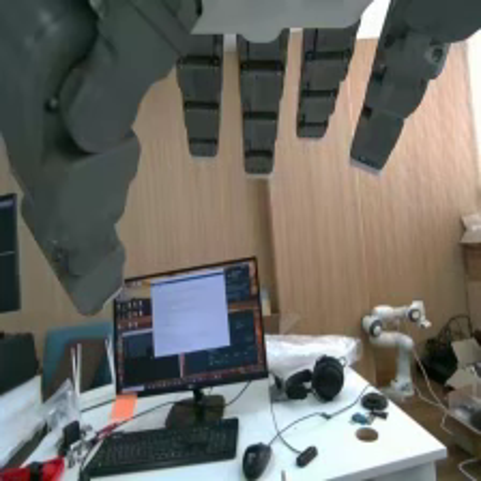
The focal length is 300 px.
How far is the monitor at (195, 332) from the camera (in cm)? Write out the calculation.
Physical span: about 53.1 cm
Edge pixels: (114, 340), (261, 326)
Apparent span = sqrt((261 - 114)^2 + (340 - 326)^2) = 148 px
Distance = focal length * physical span / apparent span = 300 * 53.1 / 148 = 107.6 cm
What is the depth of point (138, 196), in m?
2.580
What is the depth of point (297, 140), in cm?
255.9
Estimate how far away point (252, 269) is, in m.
1.056
